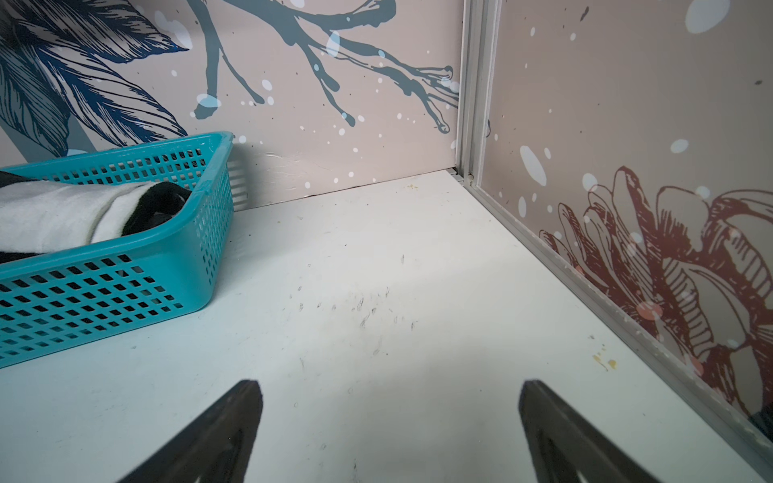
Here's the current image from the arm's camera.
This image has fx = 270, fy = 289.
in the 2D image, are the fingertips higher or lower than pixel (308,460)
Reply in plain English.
The fingertips are higher in the 2D image.

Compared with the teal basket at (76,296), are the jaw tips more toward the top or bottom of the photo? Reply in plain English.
The jaw tips are nearer the bottom of the photo than the teal basket at (76,296).

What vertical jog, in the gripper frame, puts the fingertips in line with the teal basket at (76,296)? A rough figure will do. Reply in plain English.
The TCP, moving up or down in the end effector's frame to center on the teal basket at (76,296), needs to go 5 cm down.

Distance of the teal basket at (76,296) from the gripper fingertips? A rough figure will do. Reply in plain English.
The distance from the fingertips to the teal basket is 28 cm.

